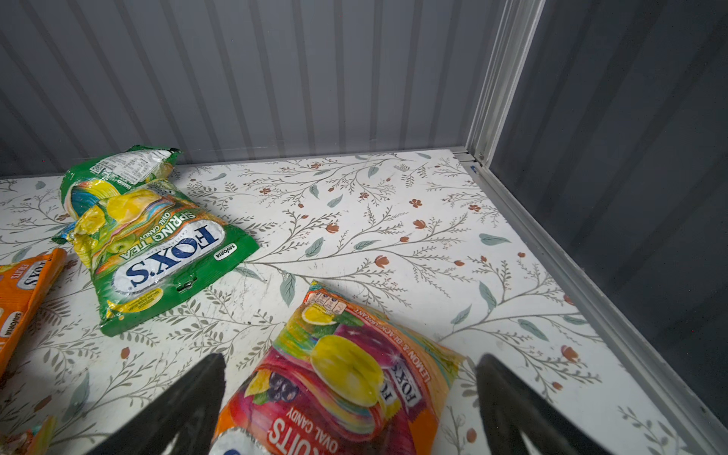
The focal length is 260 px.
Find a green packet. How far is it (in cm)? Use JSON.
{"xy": [152, 247], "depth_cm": 24.1}
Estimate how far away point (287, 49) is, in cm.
37.3
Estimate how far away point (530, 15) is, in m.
0.360
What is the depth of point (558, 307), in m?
0.230
